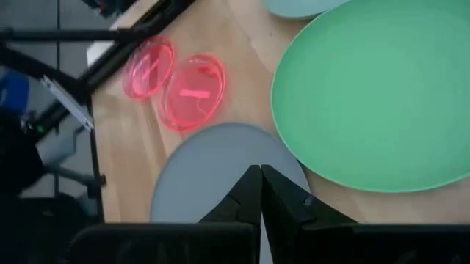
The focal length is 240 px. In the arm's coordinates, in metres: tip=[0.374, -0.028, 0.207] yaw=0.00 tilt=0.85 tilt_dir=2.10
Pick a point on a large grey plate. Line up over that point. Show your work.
Large grey plate: at (208, 163)
Going straight down, the gripper lands at: (331, 202)
Gap right in the image ≈ -0.175 m
Gap up in the image ≈ 0.064 m
Image right, in the arm's axes = (cos(yaw), sin(yaw)) = (cos(0.00), sin(0.00)) = (1.000, 0.000)
Image up, in the arm's axes = (-sin(yaw), cos(yaw)) = (0.000, 1.000)
Move = gap right * image right + gap up * image up = -0.175 * (1.000, 0.000) + 0.064 * (0.000, 1.000) = (-0.175, 0.064) m
Goal = tip + move = (0.374, -0.028) + (-0.175, 0.064) = (0.199, 0.036) m
Distance to move = sqrt((-0.175)^2 + 0.064^2) = 0.186 m
Lined up already (within 0.02 m)? 0.186 >= 0.02, so no
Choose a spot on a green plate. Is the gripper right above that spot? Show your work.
Green plate: at (371, 91)
Going straight down, the gripper lands at: (331, 202)
Gap right in the image ≈ 0.063 m
Gap up in the image ≈ 0.129 m
Image right, in the arm's axes = (cos(yaw), sin(yaw)) = (cos(0.00), sin(0.00)) = (1.000, 0.000)
Image up, in the arm's axes = (-sin(yaw), cos(yaw)) = (0.000, 1.000)
Move = gap right * image right + gap up * image up = 0.063 * (1.000, 0.000) + 0.129 * (0.000, 1.000) = (0.063, 0.129) m
Goal = tip + move = (0.374, -0.028) + (0.063, 0.129) = (0.437, 0.101) m
Distance to move = sqrt(0.063^2 + 0.129^2) = 0.144 m
Lined up (within 0.02 m)? 0.144 >= 0.02, so no
